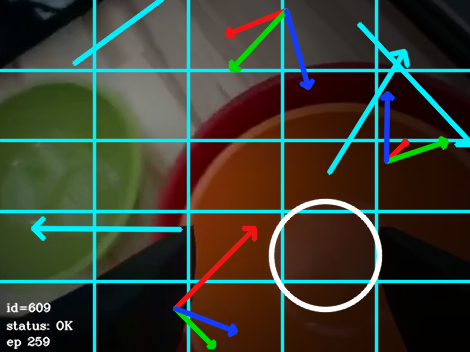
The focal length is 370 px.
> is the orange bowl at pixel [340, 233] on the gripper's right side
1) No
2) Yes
2
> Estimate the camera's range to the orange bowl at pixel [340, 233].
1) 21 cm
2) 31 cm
2
